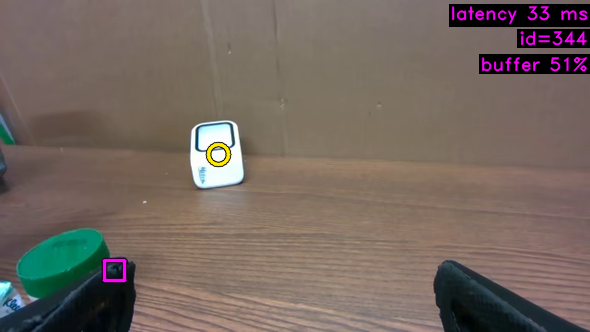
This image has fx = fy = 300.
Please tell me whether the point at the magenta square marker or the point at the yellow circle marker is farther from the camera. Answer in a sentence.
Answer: My answer is the point at the yellow circle marker.
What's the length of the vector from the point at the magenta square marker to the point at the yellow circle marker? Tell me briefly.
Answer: roughly 45.4 centimetres
